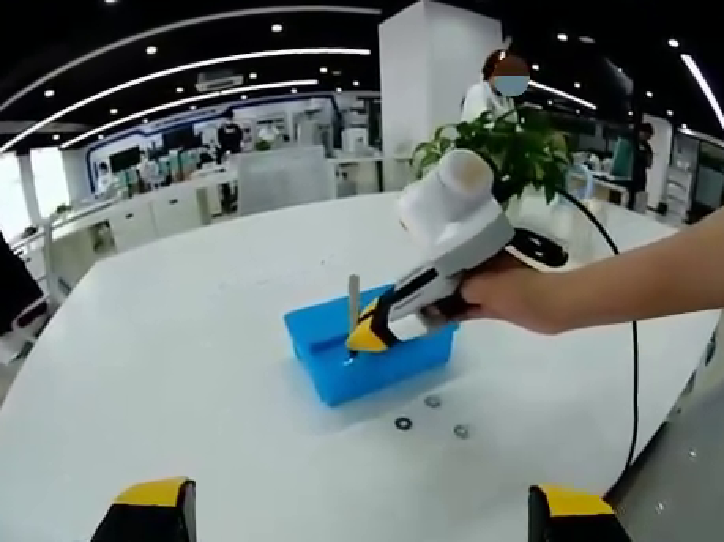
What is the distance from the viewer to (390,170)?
3.382m

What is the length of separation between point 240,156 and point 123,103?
432.1 centimetres

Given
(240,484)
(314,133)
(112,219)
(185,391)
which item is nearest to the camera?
(240,484)

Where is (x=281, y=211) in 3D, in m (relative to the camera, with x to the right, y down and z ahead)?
(-0.273, -0.207, 1.109)

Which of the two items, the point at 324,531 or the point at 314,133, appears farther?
the point at 314,133

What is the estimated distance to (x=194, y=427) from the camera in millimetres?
292

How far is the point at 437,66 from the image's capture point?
2.510 metres

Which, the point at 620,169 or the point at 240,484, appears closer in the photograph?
the point at 240,484

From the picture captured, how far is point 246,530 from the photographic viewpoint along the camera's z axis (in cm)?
19.2

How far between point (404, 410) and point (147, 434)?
0.285 metres

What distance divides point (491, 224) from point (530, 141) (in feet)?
1.962

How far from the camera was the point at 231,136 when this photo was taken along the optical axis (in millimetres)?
4447

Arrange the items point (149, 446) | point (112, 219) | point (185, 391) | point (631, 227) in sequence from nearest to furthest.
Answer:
point (149, 446) → point (185, 391) → point (631, 227) → point (112, 219)

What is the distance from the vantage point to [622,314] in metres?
0.193

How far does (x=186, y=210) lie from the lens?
88.42 inches

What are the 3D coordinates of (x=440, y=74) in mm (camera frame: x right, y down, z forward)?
(679, -1776, 2545)

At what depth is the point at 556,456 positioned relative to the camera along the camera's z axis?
0.764ft

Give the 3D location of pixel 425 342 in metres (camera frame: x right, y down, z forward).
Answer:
(0.067, 0.076, 0.345)

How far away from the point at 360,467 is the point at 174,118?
18.285 ft

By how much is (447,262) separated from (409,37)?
3.252 metres

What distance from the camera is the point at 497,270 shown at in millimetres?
236

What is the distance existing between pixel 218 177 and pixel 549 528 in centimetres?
288.2
